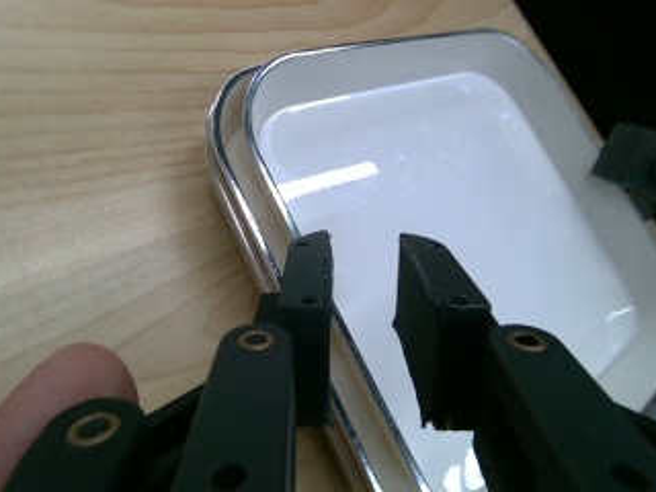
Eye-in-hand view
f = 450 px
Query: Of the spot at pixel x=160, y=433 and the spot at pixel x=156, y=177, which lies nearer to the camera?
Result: Closer: the spot at pixel x=160, y=433
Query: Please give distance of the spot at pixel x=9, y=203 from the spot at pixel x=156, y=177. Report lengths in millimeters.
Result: Looks like 38 millimetres.
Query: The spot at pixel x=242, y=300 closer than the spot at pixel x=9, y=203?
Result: No
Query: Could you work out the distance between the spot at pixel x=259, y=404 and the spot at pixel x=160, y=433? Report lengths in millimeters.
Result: 17 millimetres or so.
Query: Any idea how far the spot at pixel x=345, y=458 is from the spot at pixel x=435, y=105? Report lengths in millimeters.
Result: About 154 millimetres, straight-line.
